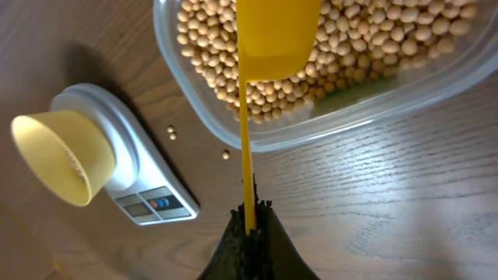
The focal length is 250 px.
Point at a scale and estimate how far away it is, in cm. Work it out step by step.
Pixel: (145, 190)
Edge pixels: (72, 86), (168, 222)
Size in the image = √((168 - 72)² + (222 - 86)²) = 166 px
Physical size ≈ 21.7 cm
Distance = focal length × physical size / size in the image = 250 × 21.7 / 166 = 32.7 cm
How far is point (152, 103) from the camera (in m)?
0.287
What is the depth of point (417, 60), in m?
0.118
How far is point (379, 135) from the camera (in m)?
0.195
